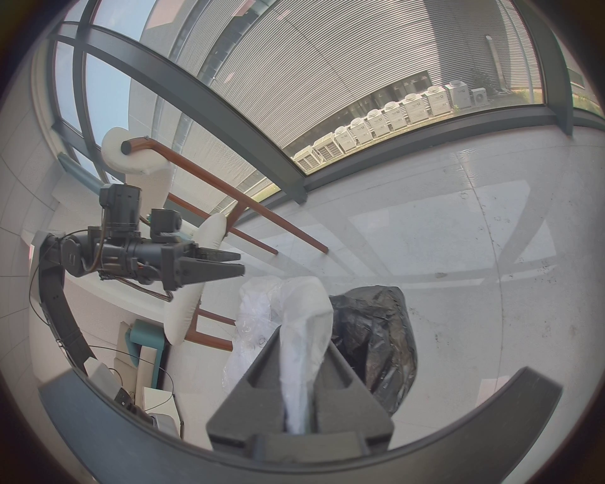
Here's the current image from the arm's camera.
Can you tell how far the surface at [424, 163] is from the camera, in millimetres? Looks like 524 millimetres.
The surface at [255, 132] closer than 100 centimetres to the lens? yes
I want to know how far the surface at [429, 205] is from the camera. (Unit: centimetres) The surface at [429, 205] sits about 44.8 centimetres away.
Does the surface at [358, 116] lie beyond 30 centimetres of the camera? yes
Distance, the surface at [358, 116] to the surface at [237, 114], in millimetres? It's about 594 millimetres.
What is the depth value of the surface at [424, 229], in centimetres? Approximately 42.8 centimetres.
